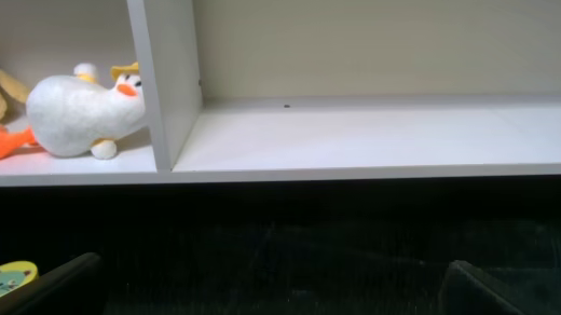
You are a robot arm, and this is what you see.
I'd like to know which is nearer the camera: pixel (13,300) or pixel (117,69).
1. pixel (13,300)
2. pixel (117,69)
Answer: 1
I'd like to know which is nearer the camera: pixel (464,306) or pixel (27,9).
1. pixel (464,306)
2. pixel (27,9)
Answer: 1
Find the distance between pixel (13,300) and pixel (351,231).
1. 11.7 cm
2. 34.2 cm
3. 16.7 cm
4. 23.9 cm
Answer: 2
